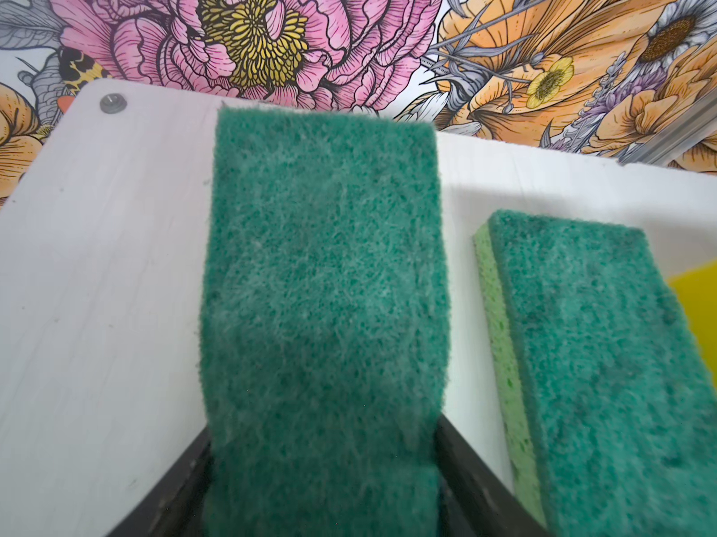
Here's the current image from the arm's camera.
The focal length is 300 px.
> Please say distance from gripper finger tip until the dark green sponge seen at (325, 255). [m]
Approx. 0.052 m.
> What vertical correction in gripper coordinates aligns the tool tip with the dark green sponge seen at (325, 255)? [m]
0.050 m up.
